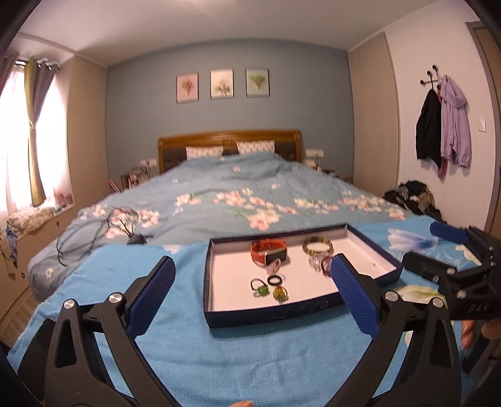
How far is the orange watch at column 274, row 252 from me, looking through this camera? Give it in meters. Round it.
0.32 meters.
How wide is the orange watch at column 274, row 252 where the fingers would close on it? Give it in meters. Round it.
0.06 meters.
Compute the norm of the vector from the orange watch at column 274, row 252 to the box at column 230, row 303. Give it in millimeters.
117 millimeters.
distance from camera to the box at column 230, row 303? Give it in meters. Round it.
0.23 meters.
